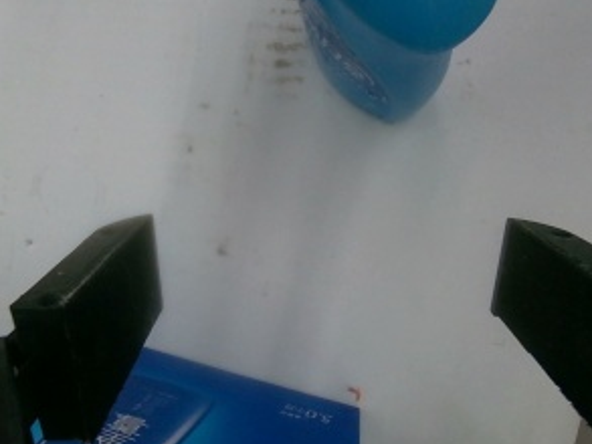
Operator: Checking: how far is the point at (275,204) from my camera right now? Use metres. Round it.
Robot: 0.30 m
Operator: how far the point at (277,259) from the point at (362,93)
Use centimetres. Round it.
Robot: 12 cm
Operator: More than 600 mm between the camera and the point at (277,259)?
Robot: Nope
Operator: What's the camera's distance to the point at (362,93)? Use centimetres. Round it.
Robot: 25 cm
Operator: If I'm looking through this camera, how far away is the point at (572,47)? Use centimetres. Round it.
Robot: 27 cm
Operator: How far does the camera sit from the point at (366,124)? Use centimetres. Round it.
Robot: 29 cm
